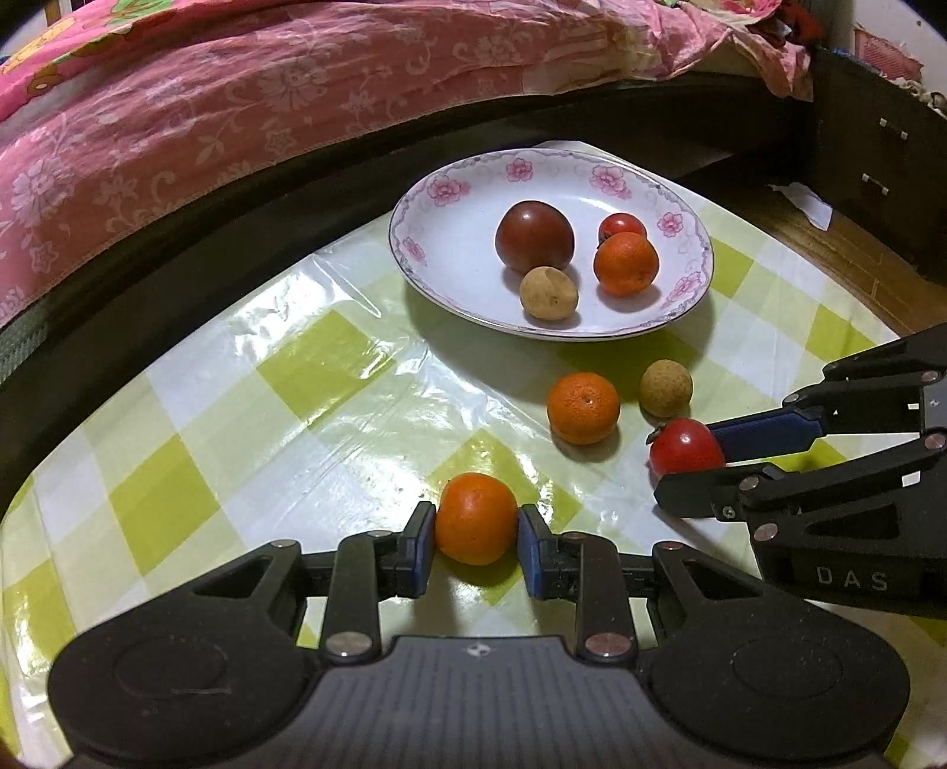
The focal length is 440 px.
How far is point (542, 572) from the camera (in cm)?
10.5
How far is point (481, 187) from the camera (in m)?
0.27
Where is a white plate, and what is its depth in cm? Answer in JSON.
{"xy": [450, 249], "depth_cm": 24.9}
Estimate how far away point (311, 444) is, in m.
0.19
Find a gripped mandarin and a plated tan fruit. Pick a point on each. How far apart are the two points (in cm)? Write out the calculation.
Gripped mandarin: at (477, 518), depth ≈ 14.0 cm
Plated tan fruit: at (549, 293), depth ≈ 20.1 cm
Offset in the image plane ≈ 9.6 cm
Depth offset = 20.1 − 14.0 = 6.1 cm
Total distance = √(offset in the image plane² + depth offset²) = √(9.6² + 6.1²) = 11.4 cm
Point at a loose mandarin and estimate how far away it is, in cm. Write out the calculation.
Location: (583, 409)
Edges: (583, 372), (583, 446)
Size in the image = 446 − 372 = 74 px
Real size ≈ 3.1 cm
Distance from the camera = focal length × real size / size in the image = 440 × 3.1 / 74 = 18.4 cm
